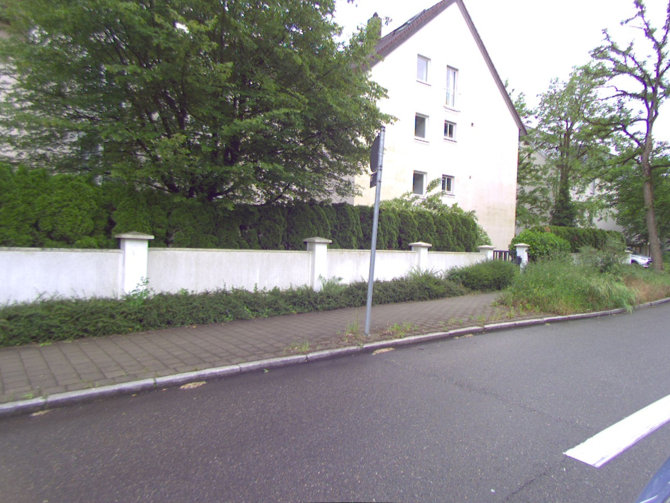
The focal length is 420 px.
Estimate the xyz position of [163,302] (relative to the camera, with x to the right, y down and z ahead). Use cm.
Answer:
(-286, 81, 708)

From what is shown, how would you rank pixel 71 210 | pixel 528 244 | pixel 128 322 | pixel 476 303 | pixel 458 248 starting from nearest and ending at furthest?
1. pixel 128 322
2. pixel 71 210
3. pixel 476 303
4. pixel 458 248
5. pixel 528 244

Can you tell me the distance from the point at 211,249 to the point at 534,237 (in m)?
13.5

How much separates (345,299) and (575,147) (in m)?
25.3

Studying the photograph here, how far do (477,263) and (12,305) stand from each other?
11.8 m

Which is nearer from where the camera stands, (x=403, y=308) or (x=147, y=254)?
(x=147, y=254)

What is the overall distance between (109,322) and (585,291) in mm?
9944

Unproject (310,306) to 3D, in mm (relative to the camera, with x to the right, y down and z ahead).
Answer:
(-511, 1097, 8676)

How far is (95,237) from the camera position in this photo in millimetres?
7344

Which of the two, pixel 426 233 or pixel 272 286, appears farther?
pixel 426 233

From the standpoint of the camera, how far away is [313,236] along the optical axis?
9.74 meters

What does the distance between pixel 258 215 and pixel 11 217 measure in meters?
4.26

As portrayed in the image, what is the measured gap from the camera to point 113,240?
745 cm

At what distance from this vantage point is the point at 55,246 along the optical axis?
22.6 ft

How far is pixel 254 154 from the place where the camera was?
32.5ft

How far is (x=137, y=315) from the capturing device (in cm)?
660

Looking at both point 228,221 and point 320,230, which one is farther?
point 320,230

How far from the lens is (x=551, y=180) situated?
2821cm

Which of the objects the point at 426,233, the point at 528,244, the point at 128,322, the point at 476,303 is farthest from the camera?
the point at 528,244

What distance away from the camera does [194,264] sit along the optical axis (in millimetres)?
7950

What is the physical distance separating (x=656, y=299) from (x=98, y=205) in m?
13.9

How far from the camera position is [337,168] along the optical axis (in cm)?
1052

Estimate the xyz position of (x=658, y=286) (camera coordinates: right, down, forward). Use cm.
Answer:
(936, 98, 1164)
